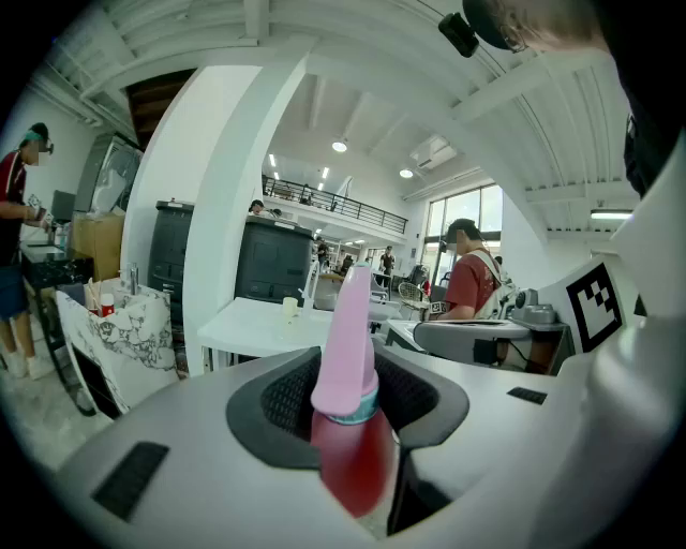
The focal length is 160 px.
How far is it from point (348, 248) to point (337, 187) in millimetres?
2732

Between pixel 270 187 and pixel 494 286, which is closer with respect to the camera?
pixel 494 286

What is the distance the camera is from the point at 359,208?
258.06 inches

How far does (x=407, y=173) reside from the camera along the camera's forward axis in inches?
223.22

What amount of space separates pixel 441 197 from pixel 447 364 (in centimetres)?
773.0

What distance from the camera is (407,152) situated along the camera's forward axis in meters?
5.121

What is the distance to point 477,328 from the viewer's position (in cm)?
10.3

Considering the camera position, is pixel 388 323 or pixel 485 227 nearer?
pixel 388 323

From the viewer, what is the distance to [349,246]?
740.0 centimetres

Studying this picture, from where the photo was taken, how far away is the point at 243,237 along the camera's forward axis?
96.0cm

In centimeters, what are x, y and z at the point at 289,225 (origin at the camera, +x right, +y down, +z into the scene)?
(-35.5, -31.1, 102.2)

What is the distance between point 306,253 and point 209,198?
28.10 inches

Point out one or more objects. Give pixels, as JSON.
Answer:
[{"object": "bottle", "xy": [348, 365]}]

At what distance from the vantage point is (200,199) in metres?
0.603

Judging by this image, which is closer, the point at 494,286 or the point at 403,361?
the point at 403,361

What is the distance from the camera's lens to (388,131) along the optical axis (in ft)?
14.316

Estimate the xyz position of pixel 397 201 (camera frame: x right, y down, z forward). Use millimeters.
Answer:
(2476, -3315, 6944)

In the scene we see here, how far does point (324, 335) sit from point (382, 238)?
22.680 feet
